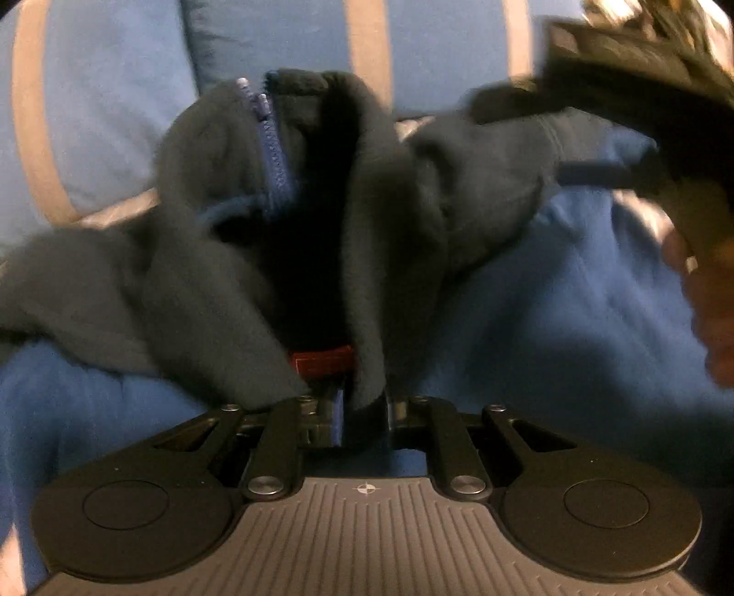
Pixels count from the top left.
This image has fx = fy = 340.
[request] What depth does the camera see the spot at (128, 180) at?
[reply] 24.9 centimeters.
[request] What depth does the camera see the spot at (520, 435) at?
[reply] 7.9 centimeters.
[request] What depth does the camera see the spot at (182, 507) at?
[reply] 4.9 centimeters.
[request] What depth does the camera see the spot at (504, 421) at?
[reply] 8.1 centimeters.
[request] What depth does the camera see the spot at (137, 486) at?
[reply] 5.1 centimeters.
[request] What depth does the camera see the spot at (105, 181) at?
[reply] 23.5 centimeters.
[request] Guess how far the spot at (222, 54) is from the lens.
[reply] 22.8 centimeters.
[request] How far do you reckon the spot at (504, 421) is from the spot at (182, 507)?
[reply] 7.9 centimeters.
